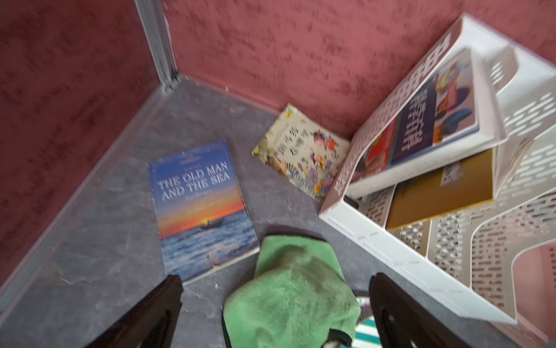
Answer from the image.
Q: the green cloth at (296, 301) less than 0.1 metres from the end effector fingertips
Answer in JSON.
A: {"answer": false}
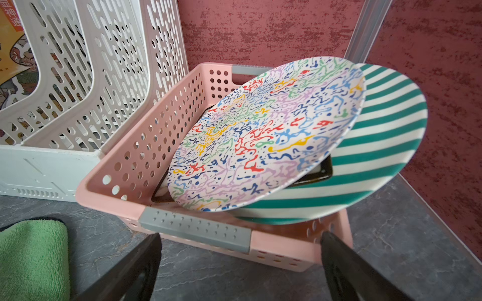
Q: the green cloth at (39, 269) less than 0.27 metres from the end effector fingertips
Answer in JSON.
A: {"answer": true}
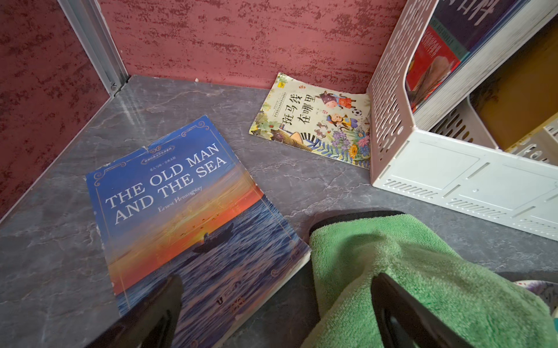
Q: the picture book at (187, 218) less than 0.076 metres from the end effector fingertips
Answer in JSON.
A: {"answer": false}
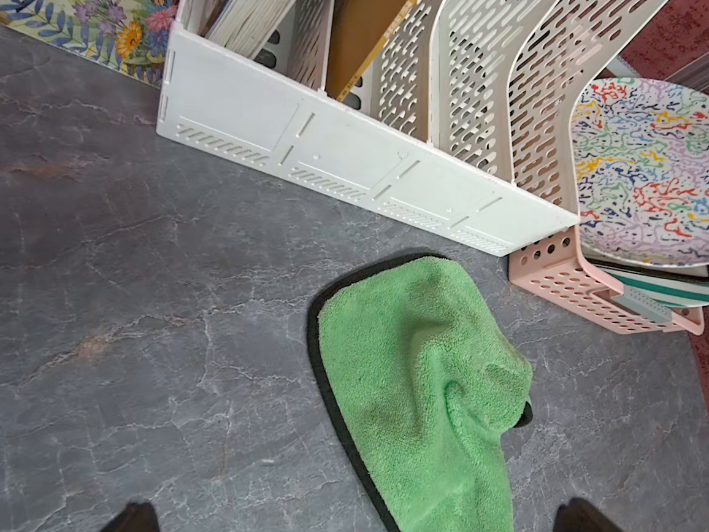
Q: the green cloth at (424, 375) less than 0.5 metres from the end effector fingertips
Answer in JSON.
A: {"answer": true}
